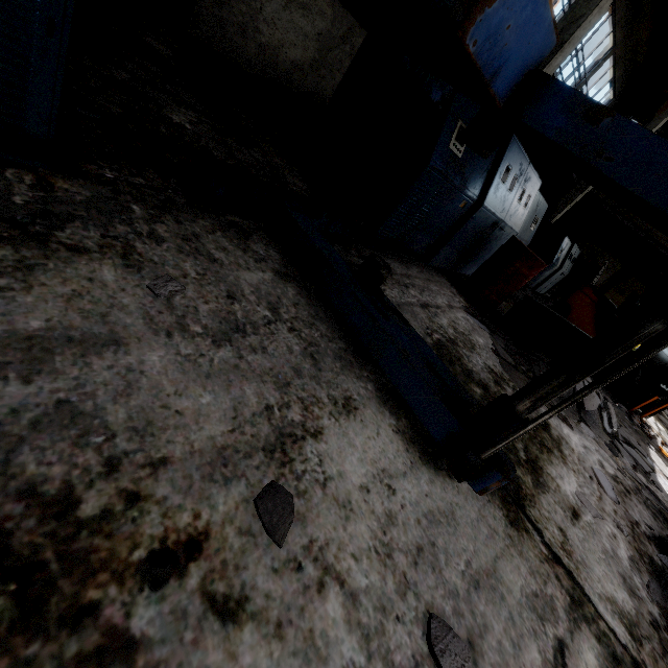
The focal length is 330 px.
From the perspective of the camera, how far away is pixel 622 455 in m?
4.29

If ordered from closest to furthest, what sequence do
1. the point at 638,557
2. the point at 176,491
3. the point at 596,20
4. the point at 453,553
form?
the point at 176,491
the point at 453,553
the point at 638,557
the point at 596,20

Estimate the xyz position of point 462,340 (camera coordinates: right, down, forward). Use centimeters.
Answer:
(139, 7, 360)

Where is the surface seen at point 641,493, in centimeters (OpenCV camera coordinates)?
(343, 178, 373)

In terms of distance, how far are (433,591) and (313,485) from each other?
2.10ft

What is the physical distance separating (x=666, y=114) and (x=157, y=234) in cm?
1938

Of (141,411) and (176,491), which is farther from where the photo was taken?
(141,411)

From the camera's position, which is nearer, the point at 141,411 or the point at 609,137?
the point at 141,411

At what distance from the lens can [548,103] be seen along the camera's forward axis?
141cm

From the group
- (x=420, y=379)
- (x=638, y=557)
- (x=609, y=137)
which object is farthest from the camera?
(x=638, y=557)

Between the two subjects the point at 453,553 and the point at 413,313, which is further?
the point at 413,313

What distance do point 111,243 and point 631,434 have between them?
739 centimetres

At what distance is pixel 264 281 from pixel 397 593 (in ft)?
5.55

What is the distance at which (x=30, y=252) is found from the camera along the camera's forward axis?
1.28 meters

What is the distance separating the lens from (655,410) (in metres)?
6.72

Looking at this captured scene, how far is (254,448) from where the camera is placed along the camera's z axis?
129cm

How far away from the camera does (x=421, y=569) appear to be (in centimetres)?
137

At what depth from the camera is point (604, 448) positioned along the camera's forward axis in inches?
159

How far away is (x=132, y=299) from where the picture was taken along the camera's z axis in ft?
4.64

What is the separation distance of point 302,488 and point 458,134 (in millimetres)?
3637

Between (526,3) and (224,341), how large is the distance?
1.70 meters

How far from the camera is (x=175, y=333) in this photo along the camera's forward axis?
56.2 inches

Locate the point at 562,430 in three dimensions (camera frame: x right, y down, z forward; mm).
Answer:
(2427, 1028, 3555)
